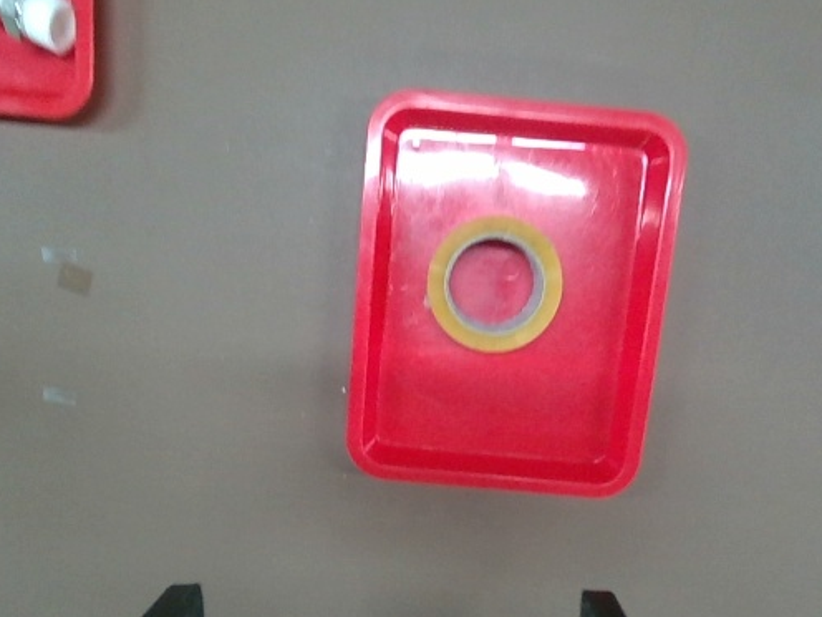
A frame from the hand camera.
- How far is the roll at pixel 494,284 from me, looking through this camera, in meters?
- roughly 0.576 meters
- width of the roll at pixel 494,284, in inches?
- roughly 4.6 inches
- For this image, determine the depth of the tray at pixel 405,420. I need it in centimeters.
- roughly 60.0 centimeters
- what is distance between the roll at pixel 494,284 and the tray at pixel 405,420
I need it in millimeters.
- roughly 150 millimeters
